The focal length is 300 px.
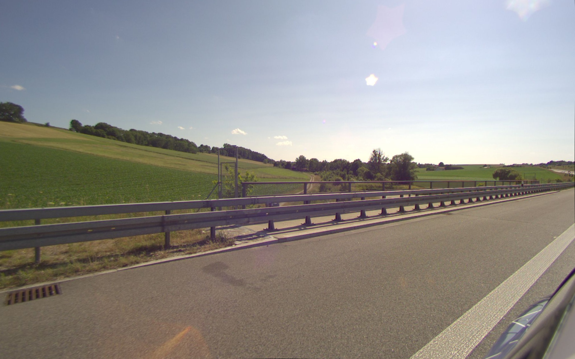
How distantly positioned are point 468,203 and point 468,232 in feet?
30.2

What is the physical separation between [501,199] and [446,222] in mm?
12655

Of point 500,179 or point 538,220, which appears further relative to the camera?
point 500,179

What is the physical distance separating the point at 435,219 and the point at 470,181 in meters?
11.6

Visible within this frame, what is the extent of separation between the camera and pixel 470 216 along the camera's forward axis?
11.6 m

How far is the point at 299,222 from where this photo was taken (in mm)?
8695

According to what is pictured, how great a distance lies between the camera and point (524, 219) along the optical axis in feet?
35.0

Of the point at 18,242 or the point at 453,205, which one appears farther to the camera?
the point at 453,205

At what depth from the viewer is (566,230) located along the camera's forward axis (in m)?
8.29

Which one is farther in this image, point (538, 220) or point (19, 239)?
point (538, 220)

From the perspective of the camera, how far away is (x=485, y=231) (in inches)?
322

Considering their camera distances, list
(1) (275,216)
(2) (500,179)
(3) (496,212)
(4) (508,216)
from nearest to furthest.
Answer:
(1) (275,216), (4) (508,216), (3) (496,212), (2) (500,179)

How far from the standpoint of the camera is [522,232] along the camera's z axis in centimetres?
800

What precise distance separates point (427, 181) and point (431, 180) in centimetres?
39

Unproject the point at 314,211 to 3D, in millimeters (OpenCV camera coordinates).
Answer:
(851, 929, 8128)

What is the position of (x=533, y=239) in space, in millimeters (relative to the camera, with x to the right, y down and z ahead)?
(5986, 1464, 7126)

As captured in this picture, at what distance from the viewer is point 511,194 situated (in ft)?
80.4

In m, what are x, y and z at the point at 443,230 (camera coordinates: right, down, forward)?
(4.46, 1.47, 8.33)

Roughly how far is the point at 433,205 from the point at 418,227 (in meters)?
5.66

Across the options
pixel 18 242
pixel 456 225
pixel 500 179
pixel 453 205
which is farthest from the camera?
pixel 500 179

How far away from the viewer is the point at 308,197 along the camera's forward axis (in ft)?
27.1

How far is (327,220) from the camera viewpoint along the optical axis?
29.9 feet

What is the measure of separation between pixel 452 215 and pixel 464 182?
28.2 feet
